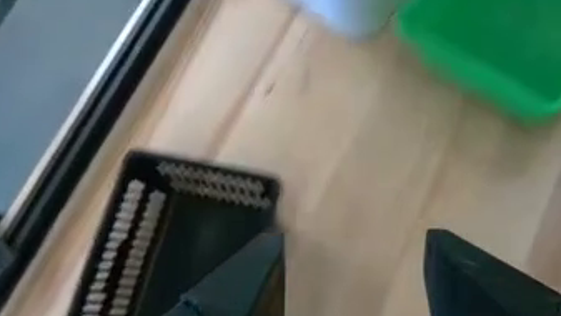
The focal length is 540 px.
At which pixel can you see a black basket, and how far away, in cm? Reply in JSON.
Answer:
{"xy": [150, 251], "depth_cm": 38.7}

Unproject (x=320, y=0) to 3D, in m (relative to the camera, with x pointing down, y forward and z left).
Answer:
(-0.114, 0.390, -0.029)

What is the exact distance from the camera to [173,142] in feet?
1.388

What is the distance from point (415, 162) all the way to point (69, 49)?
5.057 ft

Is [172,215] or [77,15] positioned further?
[77,15]

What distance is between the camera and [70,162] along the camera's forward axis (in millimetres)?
423

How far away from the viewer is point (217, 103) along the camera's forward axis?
42.5 centimetres

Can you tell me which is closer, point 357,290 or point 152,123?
point 357,290

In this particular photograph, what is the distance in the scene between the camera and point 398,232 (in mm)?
352

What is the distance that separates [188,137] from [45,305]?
0.532 ft

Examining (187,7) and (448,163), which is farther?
(187,7)

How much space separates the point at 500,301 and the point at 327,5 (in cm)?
34.5

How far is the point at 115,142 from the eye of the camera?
0.438 metres

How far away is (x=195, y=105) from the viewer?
0.430 m

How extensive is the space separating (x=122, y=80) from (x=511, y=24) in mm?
299

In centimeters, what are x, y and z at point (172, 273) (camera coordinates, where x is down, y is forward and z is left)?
(8.2, 38.4, 7.6)

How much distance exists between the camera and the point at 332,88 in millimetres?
401

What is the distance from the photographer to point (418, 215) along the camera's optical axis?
352 mm
